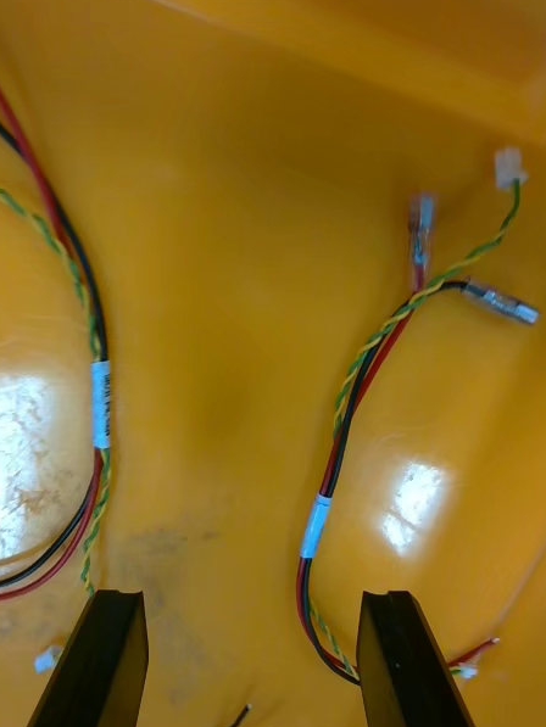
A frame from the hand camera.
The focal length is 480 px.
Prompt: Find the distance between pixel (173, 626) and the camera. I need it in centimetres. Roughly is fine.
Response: 15cm

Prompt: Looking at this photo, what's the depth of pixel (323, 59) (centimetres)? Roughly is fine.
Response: 11cm

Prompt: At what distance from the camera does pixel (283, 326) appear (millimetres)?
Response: 124mm

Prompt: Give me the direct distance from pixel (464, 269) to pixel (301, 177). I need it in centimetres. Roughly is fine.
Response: 5cm

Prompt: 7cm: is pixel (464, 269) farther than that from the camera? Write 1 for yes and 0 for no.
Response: 1

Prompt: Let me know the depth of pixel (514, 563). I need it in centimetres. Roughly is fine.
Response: 16cm

